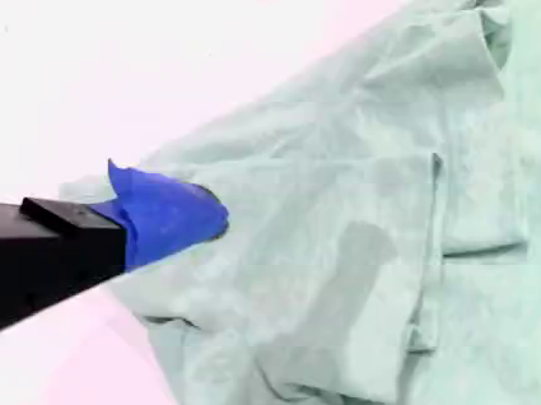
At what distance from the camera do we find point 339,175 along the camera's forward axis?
0.501 ft

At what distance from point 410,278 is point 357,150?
43mm

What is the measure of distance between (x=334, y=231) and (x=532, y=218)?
0.168ft

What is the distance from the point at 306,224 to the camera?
15.4 cm

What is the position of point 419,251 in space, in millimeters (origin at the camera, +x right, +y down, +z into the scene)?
(39, 13, 133)

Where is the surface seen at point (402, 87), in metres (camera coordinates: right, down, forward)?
(0.039, -0.034, 0.151)

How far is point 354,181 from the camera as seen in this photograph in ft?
0.49

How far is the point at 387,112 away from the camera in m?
0.15

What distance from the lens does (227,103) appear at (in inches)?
7.85

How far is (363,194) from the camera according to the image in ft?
0.48

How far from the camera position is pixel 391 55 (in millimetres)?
157

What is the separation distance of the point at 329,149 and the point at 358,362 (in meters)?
0.07

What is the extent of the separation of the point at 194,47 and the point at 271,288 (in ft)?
0.39

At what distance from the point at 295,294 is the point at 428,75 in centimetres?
7.3

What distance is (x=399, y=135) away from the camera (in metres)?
0.15

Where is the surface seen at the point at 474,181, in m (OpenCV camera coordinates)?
(0.053, -0.005, 0.134)

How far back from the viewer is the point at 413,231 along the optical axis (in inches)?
5.37

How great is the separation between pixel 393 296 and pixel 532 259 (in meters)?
0.03
